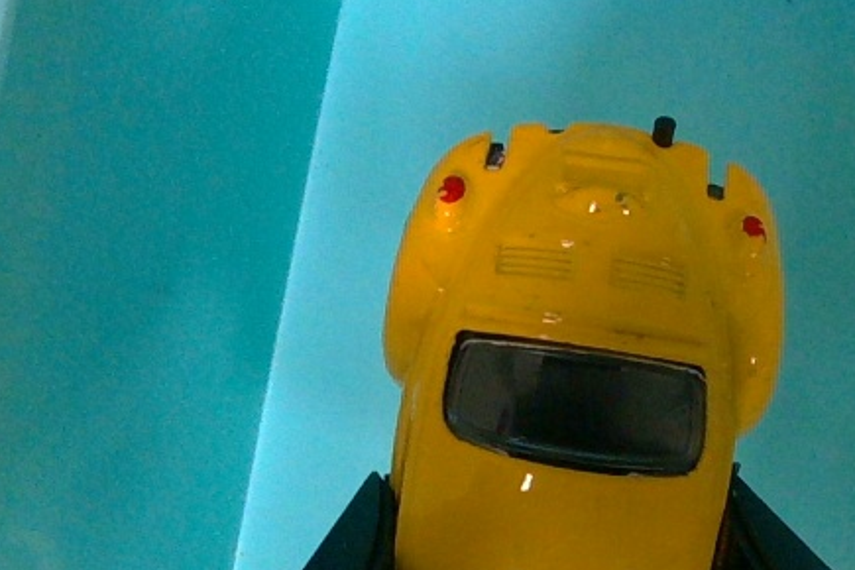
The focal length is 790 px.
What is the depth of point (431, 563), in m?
0.080
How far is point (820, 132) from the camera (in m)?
0.187
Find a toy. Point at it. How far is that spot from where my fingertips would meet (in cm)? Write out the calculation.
Where the fingertips would meet: pixel (532, 479), depth ≈ 10.2 cm
Toy: pixel (582, 252), depth ≈ 8.0 cm
Ahead = object depth − fingertip depth = 8.0 − 10.2 = -2.2 cm
Right of the fingertips ≈ 0.3 cm
Down from the fingertips ≈ -2.8 cm
Total distance = √(ahead² + right² + down²) = √((-2.2)² + 0.3² + (-2.8)²) = 3.6 cm
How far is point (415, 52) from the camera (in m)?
0.207
